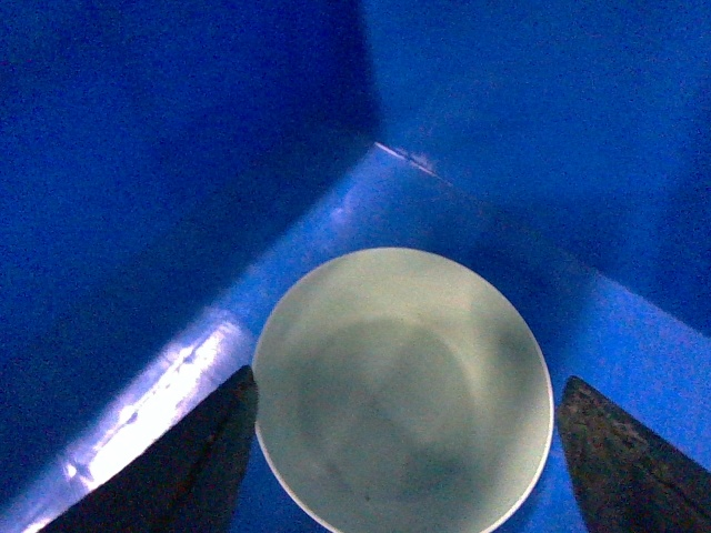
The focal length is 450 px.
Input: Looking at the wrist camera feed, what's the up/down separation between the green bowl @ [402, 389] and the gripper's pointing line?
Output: 9.0 cm down
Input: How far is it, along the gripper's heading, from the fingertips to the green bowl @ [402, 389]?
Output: 8.9 cm
